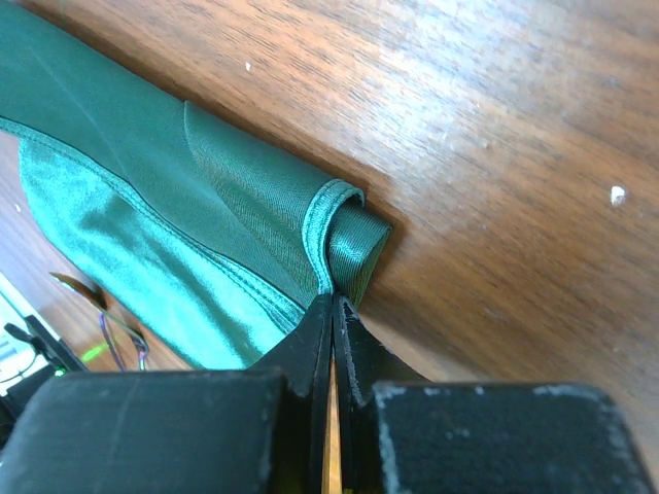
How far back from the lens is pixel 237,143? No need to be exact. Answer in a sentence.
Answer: Seen from the camera, pixel 237,143 lies at a depth of 140 millimeters.
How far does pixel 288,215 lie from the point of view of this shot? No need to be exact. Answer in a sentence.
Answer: Along the camera's viewing axis, pixel 288,215 is 132 millimeters out.
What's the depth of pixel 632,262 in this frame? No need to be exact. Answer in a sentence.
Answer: Pixel 632,262 appears at a camera distance of 91 millimeters.
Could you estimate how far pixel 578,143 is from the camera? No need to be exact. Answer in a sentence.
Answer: In camera coordinates, pixel 578,143 has a depth of 87 millimeters.
